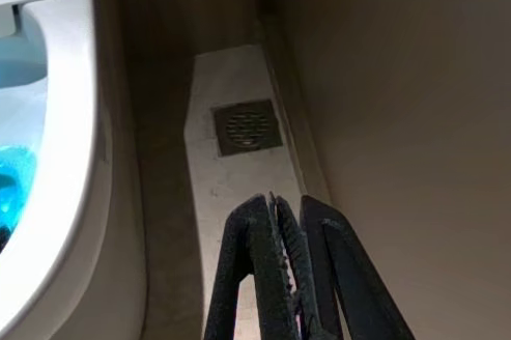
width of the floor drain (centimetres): 10
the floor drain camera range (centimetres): 109
